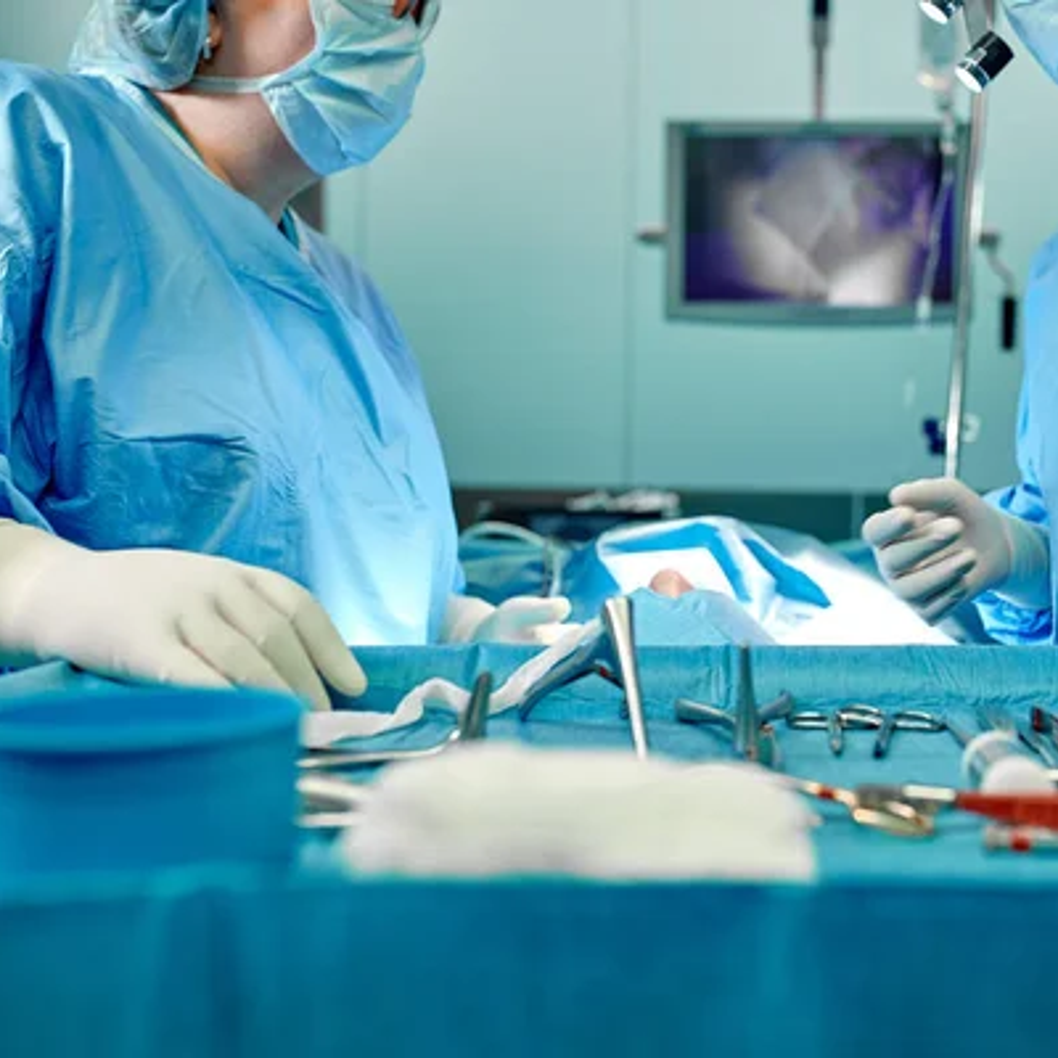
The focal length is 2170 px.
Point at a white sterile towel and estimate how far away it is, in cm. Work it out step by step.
Location: (577, 818)
Edge pixels: (361, 813), (810, 823)
Apparent size = √((810 − 361)² + (823 − 813)²) = 449 px
Actual size ≈ 16.3 cm
Depth = focal length × actual size / apparent size = 2170 × 16.3 / 449 = 78.8 cm
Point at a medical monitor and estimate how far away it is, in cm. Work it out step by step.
Location: (813, 223)
Edge pixels: (670, 223), (956, 220)
Apparent size = √((956 − 670)² + (223 − 220)²) = 286 px
Actual size ≈ 40.6 cm
Depth = focal length × actual size / apparent size = 2170 × 40.6 / 286 = 308.0 cm
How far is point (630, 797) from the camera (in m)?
0.79
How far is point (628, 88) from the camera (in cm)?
312.3
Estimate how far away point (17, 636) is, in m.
1.20
